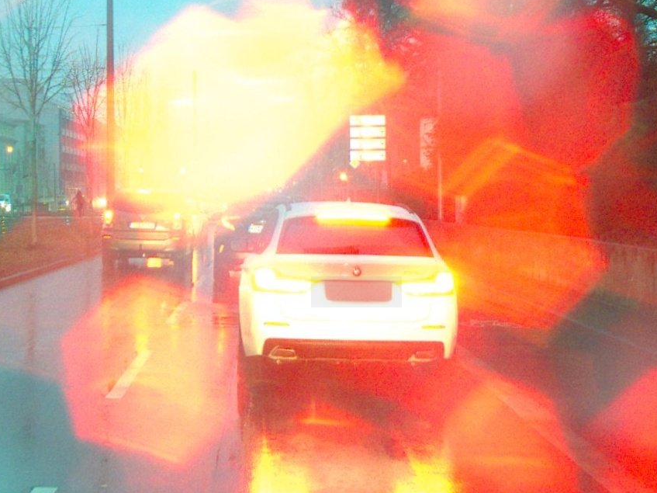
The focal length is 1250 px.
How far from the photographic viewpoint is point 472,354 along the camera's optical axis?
385 inches

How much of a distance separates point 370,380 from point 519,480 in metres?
1.33

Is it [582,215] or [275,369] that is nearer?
[275,369]

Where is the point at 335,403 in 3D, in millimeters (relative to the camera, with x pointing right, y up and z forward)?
(52, -1143, 9678)

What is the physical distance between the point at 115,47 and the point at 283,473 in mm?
38105

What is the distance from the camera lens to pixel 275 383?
9.69 meters

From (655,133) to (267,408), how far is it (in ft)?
37.5

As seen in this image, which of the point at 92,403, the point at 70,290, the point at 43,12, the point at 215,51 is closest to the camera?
the point at 92,403

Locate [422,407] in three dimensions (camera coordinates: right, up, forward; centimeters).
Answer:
(72, -118, 970)

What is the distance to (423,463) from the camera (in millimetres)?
9748

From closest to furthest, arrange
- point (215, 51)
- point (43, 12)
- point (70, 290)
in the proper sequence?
point (70, 290), point (43, 12), point (215, 51)

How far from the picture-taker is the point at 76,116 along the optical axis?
40.5 m

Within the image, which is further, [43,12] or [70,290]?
[43,12]

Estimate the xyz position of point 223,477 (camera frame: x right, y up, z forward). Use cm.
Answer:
(-81, -168, 960)

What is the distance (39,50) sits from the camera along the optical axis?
30853 millimetres

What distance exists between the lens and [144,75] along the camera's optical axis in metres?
51.2

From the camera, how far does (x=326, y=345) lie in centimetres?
974

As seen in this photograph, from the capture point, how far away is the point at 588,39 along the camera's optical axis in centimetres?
2555

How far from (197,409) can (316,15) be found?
54.1 m

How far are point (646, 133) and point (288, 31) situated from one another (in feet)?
145

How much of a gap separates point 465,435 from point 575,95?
1617 cm

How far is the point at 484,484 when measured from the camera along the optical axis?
9.67m
